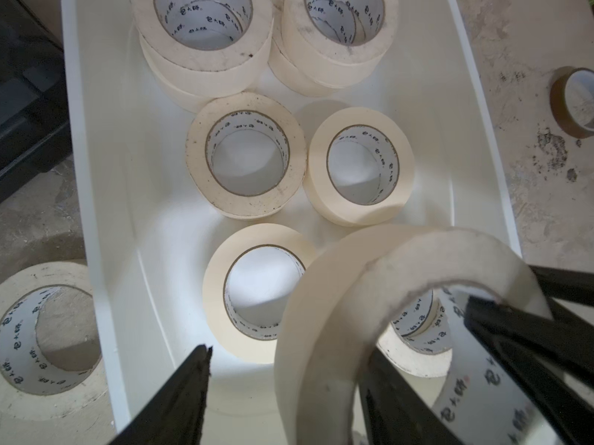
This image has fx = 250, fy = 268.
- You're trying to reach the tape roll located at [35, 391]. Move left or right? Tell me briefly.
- Hmm, left.
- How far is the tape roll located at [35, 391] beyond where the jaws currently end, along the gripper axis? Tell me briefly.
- 56 mm from the fingertips.
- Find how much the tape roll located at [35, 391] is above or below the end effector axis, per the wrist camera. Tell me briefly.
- Around 116 mm down, I think.
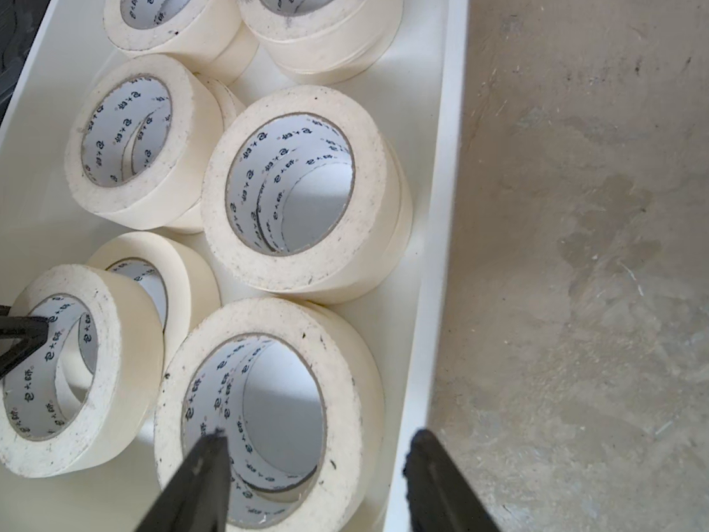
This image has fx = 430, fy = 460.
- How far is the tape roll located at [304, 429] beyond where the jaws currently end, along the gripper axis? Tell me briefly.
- 124 mm from the fingertips.
